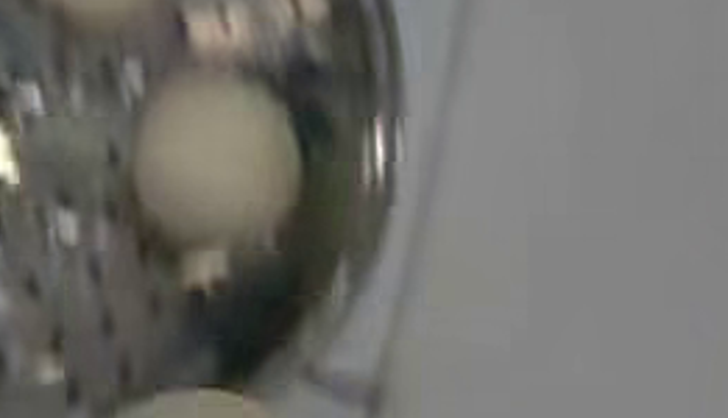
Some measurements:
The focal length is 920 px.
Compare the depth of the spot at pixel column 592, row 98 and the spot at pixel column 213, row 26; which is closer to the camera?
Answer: The spot at pixel column 213, row 26.
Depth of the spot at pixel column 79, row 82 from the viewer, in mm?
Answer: ~368 mm.
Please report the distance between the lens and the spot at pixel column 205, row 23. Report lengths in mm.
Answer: ~410 mm.
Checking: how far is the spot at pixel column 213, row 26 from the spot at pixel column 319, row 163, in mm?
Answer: ~78 mm.
